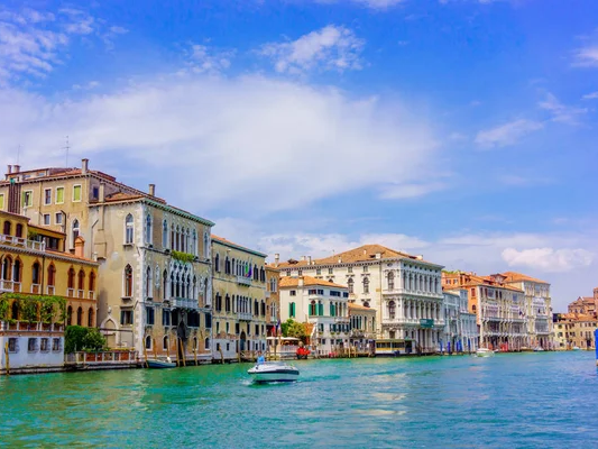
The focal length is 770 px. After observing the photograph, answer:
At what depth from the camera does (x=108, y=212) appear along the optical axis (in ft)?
157

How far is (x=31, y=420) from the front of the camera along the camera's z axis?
19180 millimetres

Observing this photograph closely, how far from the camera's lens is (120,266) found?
46.9m

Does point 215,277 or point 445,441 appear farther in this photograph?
point 215,277

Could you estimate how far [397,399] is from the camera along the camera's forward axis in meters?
26.3

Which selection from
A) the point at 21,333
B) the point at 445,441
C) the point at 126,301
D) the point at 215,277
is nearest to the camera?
the point at 445,441

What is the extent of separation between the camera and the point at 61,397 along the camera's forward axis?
24.3 m

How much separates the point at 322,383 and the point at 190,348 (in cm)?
1942

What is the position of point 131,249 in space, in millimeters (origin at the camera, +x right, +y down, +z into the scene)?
(-10109, 1528, 46756)

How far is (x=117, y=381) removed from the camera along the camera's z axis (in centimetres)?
3225

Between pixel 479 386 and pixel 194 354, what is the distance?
78.1 ft

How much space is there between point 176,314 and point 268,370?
18.6 meters

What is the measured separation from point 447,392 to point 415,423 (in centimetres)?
986

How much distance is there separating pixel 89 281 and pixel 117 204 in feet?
18.2

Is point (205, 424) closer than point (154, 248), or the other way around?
point (205, 424)

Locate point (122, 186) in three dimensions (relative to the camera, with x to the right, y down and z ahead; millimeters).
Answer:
(-11899, -2538, 52231)

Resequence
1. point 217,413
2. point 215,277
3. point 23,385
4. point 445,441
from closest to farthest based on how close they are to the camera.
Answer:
point 445,441 → point 217,413 → point 23,385 → point 215,277

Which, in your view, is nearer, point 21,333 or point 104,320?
point 21,333

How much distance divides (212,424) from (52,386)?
11.2 metres

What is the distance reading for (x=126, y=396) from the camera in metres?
25.3

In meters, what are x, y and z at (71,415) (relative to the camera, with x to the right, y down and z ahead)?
(-5.92, 4.97, 20.10)

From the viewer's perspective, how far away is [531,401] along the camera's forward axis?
2572 cm
